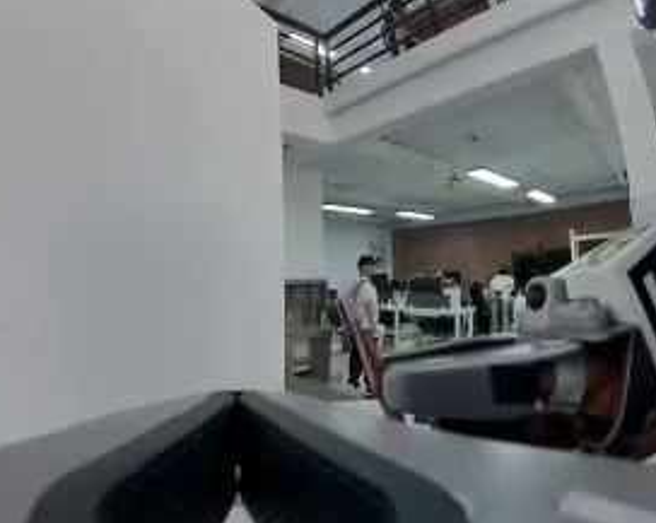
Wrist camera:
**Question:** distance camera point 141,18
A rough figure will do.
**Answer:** Point 141,18 sits about 78 centimeters away.

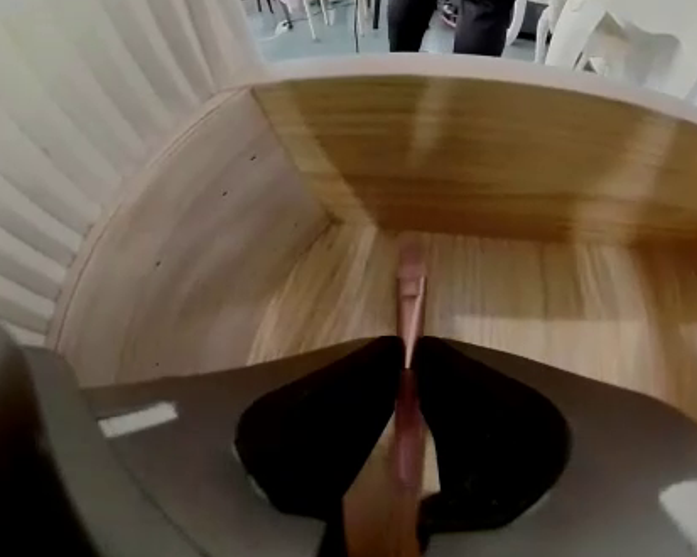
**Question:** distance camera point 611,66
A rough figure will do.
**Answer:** Point 611,66 sits about 34 centimeters away.

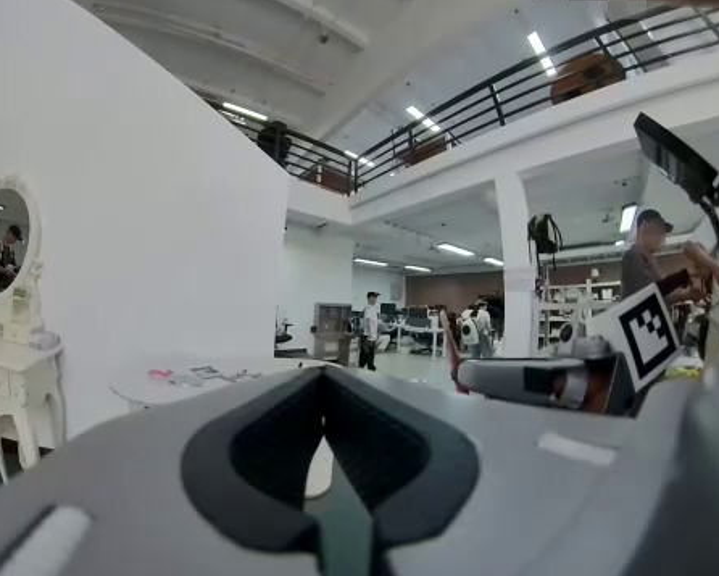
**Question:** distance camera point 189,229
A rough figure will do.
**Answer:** Point 189,229 sits about 116 centimeters away.

